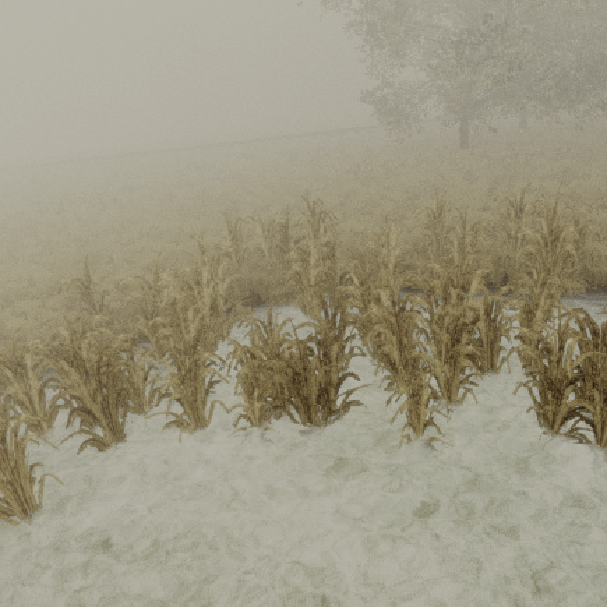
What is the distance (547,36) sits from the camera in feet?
58.7

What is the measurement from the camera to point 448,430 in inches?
236

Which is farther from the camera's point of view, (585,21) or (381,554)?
(585,21)

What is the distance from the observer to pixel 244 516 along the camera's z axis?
17.8 feet

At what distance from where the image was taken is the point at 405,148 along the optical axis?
22.2 metres

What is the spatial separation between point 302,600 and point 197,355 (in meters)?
2.76

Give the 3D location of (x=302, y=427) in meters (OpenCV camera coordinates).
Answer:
(0.00, 1.55, 5.91)

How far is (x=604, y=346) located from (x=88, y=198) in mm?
20814

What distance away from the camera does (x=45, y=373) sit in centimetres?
786

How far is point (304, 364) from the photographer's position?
5418 millimetres

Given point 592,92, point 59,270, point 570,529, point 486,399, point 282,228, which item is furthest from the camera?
point 592,92

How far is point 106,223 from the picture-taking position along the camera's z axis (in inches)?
598

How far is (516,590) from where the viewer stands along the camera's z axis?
14.1 ft

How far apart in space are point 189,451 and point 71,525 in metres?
1.46

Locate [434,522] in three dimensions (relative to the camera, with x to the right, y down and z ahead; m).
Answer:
(1.43, 2.32, 4.98)

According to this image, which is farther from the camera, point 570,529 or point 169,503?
point 169,503

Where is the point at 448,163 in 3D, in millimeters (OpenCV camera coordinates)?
(6100, -5898, 17852)

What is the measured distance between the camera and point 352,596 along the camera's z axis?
452 centimetres

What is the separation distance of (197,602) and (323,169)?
693 inches

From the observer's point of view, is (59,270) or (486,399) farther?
(59,270)

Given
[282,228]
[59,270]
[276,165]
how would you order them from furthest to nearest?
1. [276,165]
2. [59,270]
3. [282,228]
